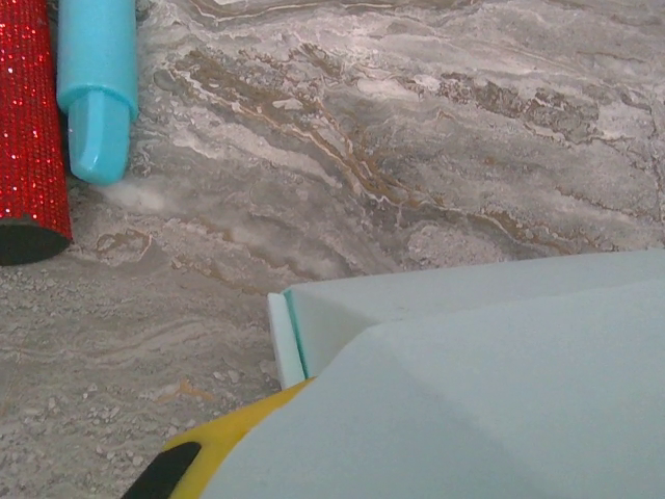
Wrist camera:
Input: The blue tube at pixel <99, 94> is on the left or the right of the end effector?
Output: left
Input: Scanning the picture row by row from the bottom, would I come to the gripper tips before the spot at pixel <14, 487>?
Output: no
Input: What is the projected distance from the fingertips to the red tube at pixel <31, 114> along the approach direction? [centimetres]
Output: approx. 9.6 centimetres
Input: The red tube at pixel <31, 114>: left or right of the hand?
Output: left
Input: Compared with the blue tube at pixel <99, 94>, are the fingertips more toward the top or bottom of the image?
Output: bottom
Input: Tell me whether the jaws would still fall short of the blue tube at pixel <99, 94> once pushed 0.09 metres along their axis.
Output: yes
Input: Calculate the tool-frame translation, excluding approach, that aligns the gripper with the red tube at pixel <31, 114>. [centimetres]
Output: left by 12.3 centimetres and up by 5.1 centimetres
